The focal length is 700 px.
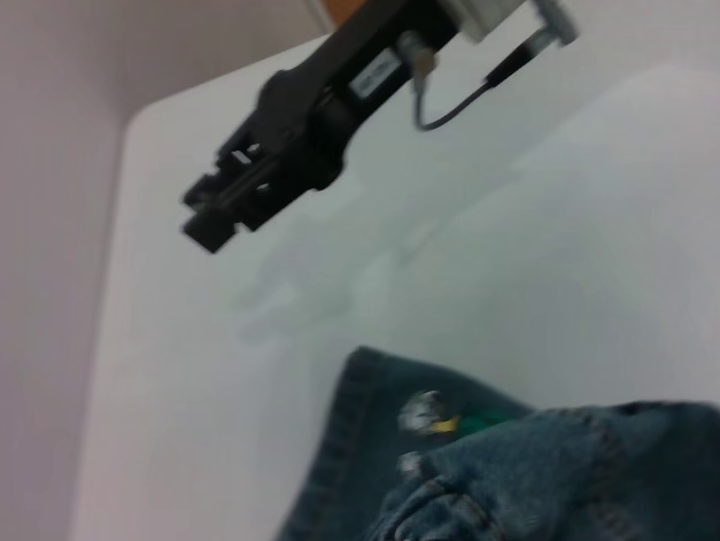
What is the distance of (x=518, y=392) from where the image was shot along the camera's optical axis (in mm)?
364

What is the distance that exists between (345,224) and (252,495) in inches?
7.07

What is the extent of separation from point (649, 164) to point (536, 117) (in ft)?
0.257

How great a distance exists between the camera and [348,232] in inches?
18.12

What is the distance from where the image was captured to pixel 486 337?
385 millimetres

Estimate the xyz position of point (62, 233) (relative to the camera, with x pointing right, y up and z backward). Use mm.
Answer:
(-216, 27, -509)

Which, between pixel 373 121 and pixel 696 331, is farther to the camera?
pixel 373 121

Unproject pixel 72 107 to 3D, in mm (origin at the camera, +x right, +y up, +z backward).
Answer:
(-229, 130, -562)

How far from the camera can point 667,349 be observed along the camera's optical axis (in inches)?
13.59

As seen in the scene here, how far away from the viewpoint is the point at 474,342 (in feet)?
1.267

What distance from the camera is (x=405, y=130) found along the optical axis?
484 mm

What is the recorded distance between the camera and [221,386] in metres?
0.441

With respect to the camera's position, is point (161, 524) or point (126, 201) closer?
point (161, 524)

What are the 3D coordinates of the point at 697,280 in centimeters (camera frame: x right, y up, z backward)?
(16.9, -0.5, -35.6)

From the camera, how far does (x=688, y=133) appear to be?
0.400 metres

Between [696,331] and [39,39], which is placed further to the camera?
[39,39]

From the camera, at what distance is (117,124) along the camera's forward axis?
616mm

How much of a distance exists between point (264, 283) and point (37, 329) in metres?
0.151

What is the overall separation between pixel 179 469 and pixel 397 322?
159 mm

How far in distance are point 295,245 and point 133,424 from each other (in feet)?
0.515

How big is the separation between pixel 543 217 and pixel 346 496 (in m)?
0.192
